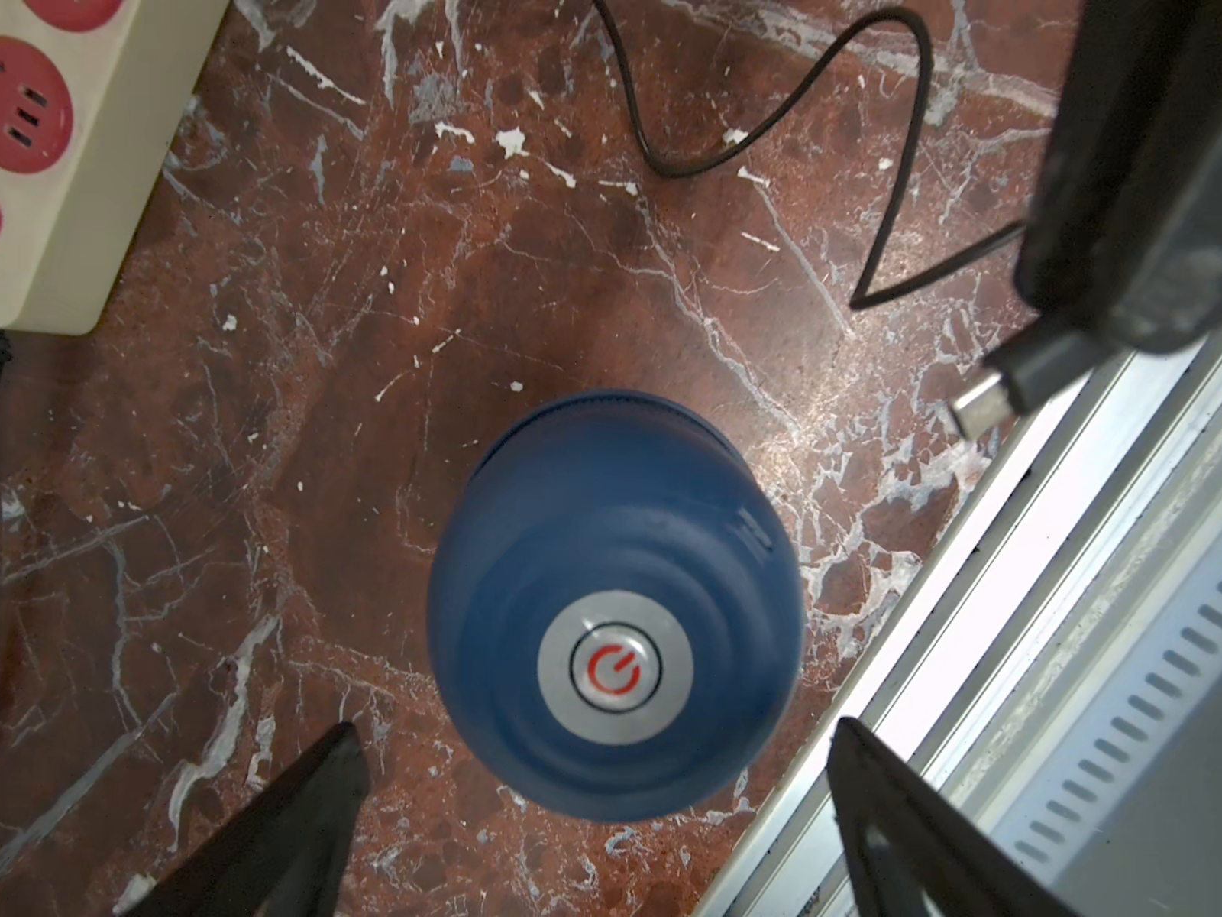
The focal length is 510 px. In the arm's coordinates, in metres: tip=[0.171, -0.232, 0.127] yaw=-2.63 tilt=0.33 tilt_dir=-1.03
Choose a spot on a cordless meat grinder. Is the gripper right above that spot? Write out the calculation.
Cordless meat grinder: pixel (612, 603)
Where the gripper would land: (590, 733)
Offset right in the image ≈ 0.004 m
Offset up in the image ≈ 0.025 m
Image right, in the arm's axes = (cos(yaw), sin(yaw)) = (cos(-2.63), sin(-2.63)) = (-0.872, -0.490)
Image up, in the arm's axes = (-sin(yaw), cos(yaw)) = (0.490, -0.872)
Move = offset right × image right + offset up × image up = 0.004 × (-0.872, -0.490) + 0.025 × (0.490, -0.872) = (0.009, -0.024) m
Target = tip + move = (0.171, -0.232) + (0.009, -0.024) = (0.180, -0.256) m
Distance to move = √(0.009² + (-0.024)²) = 0.026 m
Lined up (within 0.02 m)? 0.026 ≥ 0.02, so no
